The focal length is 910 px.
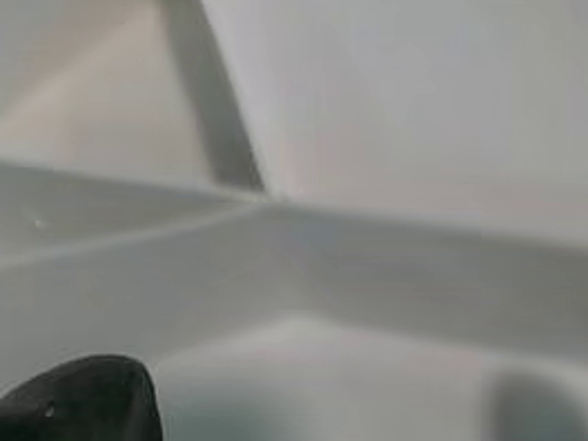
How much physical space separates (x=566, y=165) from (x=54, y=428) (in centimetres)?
11.6

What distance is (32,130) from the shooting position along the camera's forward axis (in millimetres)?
178

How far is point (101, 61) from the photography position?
0.620ft

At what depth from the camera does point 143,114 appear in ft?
0.594

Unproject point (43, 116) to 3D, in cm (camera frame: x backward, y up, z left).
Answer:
(-18.1, 2.0, 4.9)

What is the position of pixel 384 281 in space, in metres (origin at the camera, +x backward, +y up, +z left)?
(-0.142, -0.010, -0.014)

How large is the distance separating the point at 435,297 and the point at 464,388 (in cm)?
1.5

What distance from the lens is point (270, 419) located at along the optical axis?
143 mm

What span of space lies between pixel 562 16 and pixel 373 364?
0.089 meters

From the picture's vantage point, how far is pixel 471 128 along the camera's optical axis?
17.2cm

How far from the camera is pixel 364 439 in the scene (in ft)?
0.459

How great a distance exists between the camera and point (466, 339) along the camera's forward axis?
0.143 metres

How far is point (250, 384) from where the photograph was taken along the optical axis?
14.6 centimetres

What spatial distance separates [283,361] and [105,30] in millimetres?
85

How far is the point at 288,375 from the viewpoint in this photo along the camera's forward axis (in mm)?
147

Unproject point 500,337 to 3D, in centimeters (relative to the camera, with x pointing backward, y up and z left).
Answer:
(-14.1, -1.9, -3.3)
